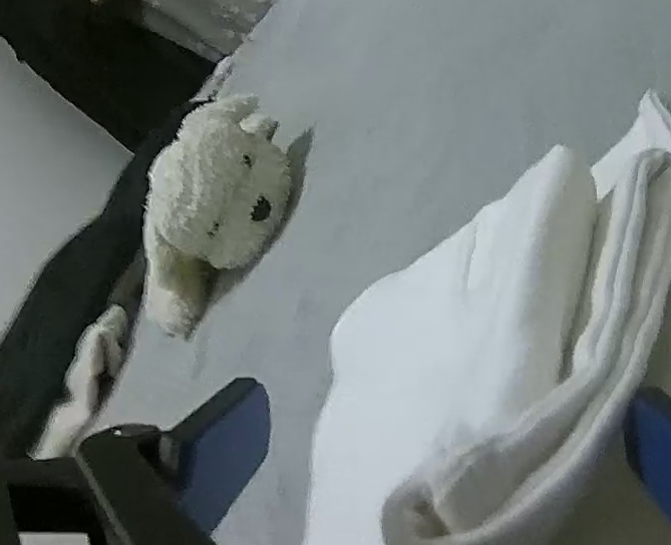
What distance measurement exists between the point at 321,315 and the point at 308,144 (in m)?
0.271

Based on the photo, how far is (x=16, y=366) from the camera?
3.355ft

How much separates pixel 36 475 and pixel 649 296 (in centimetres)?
12.1

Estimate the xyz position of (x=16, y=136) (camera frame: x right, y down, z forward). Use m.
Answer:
(-1.082, -0.431, 2.325)

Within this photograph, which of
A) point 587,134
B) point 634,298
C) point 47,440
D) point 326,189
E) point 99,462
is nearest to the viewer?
point 99,462

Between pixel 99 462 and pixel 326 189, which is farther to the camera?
pixel 326 189

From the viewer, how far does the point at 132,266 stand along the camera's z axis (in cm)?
108.7

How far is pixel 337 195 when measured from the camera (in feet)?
1.841

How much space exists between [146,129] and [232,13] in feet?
1.641

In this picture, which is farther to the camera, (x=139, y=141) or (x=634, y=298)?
(x=139, y=141)

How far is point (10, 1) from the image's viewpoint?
227.8 cm

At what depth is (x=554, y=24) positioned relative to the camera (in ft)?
1.291

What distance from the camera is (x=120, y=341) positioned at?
0.980m

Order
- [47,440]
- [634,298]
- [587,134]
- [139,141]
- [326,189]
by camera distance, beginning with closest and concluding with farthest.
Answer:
[634,298] → [587,134] → [326,189] → [47,440] → [139,141]

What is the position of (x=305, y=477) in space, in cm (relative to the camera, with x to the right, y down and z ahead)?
(-1.8, 10.8, 38.6)

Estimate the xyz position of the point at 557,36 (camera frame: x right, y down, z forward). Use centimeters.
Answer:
(12.0, -13.0, 38.3)

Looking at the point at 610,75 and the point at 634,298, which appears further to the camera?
the point at 610,75

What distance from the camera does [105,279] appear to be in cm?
104.5

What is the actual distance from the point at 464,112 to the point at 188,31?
2.339m

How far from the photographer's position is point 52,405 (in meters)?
1.006

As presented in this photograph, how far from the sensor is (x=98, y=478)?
0.087m

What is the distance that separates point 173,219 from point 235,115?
0.352 feet

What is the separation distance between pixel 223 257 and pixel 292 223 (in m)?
0.093
